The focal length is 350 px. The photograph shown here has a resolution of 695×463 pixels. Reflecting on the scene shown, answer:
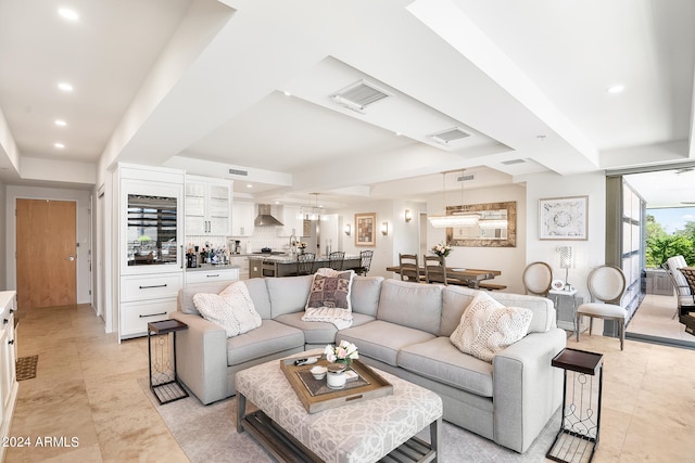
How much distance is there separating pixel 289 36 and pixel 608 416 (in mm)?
3463

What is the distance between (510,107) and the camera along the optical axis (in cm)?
263

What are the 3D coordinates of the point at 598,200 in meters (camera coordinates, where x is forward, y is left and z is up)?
(4.99, -3.64, 0.46)

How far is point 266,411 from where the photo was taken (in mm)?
2062

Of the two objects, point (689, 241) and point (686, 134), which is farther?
point (689, 241)

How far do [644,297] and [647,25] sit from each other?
701 cm

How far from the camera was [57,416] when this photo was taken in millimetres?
2613

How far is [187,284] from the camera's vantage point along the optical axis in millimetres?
5102

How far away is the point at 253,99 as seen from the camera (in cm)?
253

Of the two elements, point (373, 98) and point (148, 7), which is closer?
point (148, 7)

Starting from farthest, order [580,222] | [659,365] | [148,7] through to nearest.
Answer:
[580,222] → [659,365] → [148,7]

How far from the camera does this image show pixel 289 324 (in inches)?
140

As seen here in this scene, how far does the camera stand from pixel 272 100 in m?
3.28

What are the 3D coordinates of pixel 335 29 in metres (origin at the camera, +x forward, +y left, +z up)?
(1.67, 0.06, 0.98)

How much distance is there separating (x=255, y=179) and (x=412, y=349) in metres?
4.71

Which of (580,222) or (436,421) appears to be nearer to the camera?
(436,421)

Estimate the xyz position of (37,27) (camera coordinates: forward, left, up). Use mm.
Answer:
(2168, 1947, 1282)

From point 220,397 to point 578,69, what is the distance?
375 centimetres

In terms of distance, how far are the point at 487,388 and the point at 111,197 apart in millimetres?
5303

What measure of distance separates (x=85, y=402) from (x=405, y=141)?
436cm

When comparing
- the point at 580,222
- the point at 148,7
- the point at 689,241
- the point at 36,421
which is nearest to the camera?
the point at 148,7

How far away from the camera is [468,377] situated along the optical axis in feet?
7.64

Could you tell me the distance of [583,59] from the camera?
2.40 m
